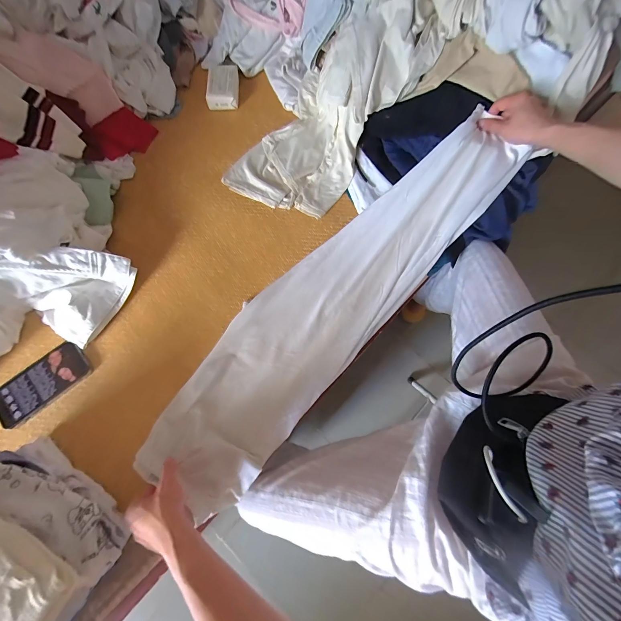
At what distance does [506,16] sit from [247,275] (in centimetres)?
57.9

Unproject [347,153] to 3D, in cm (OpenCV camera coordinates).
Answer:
(7.4, -31.4, 57.8)

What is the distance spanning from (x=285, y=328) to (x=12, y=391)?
45.0cm

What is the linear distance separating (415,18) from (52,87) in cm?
64.5

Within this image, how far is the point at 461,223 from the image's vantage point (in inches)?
20.51

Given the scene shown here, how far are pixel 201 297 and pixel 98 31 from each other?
21.50 inches

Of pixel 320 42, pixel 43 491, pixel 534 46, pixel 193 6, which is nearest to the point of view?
pixel 43 491

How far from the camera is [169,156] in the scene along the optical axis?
619 mm

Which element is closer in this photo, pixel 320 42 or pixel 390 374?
pixel 320 42

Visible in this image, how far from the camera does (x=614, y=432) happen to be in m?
0.214

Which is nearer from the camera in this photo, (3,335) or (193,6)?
(3,335)

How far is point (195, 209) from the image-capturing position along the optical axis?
577 mm

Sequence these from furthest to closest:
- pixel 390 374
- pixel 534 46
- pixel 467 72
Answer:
pixel 390 374
pixel 467 72
pixel 534 46

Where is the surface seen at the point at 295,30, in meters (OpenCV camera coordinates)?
(-0.033, -0.605, 0.624)

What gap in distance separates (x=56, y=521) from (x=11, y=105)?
0.624 metres

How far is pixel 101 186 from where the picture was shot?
549 mm

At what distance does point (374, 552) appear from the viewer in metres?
0.397

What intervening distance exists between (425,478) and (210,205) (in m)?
0.598

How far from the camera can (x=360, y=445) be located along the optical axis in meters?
0.497

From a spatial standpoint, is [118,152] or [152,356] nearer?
[152,356]

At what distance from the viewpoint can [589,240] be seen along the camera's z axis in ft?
2.540

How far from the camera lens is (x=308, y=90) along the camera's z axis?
629mm

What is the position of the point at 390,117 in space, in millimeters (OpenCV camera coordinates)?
(150, -362, 543)
